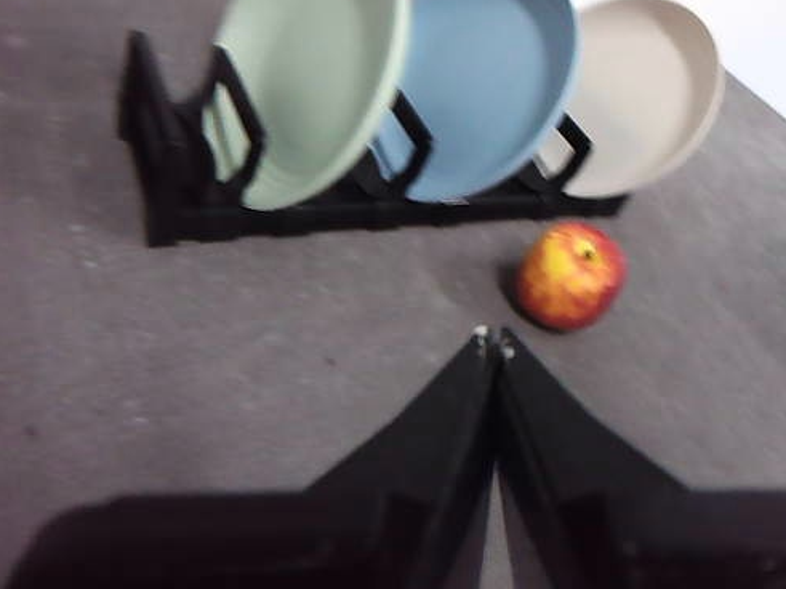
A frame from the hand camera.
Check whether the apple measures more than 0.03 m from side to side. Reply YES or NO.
YES
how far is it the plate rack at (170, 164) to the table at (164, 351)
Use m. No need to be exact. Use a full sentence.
The actual distance between the plate rack and the table is close to 0.10 m.
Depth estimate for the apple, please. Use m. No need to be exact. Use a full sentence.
Along the camera's viewing axis, the apple is 0.47 m out.
